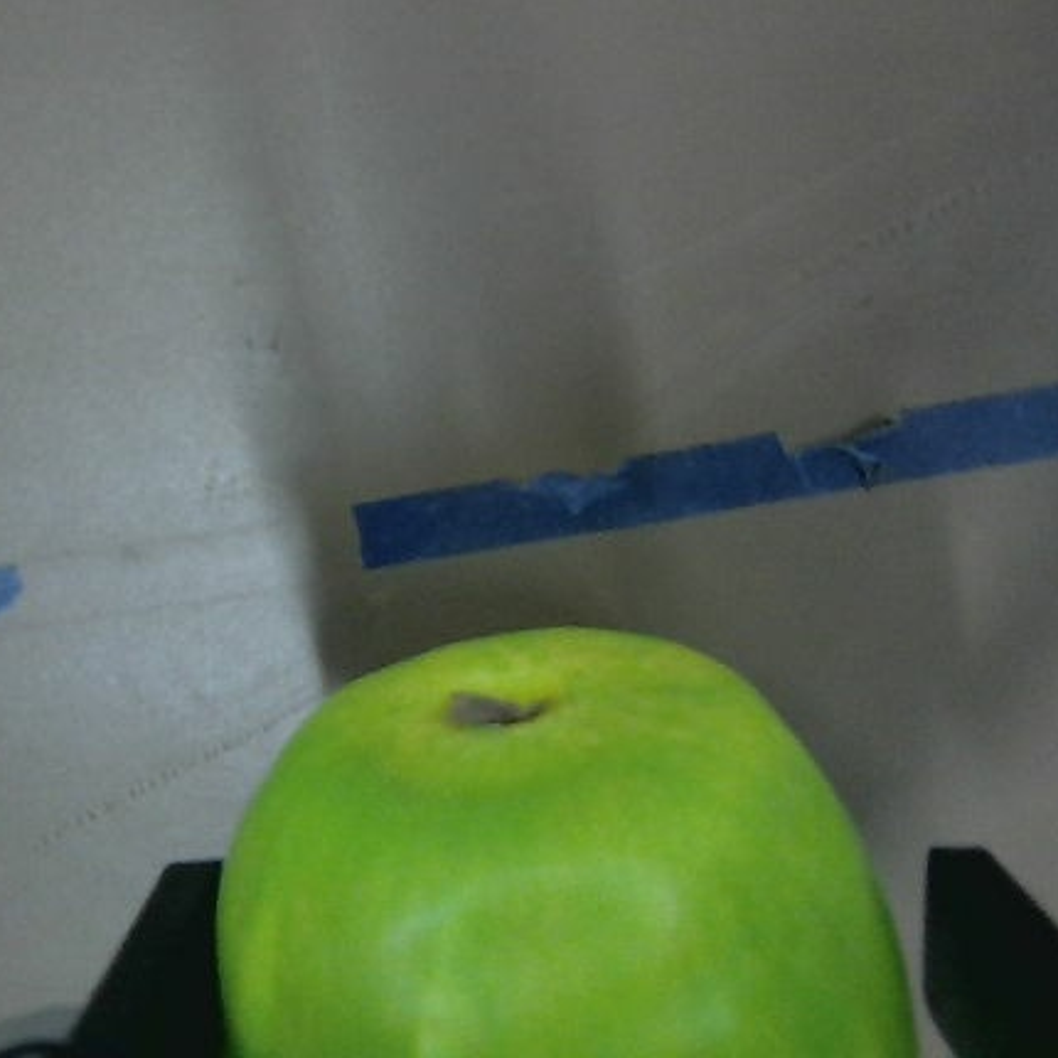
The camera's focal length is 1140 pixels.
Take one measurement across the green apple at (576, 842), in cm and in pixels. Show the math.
True size ≈ 8.2 cm
Edges: (234, 842), (859, 842)
Size in pixels = 859 − 234 = 625 px
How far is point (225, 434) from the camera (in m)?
0.157
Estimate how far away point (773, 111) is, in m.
0.139
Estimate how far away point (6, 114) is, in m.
0.145
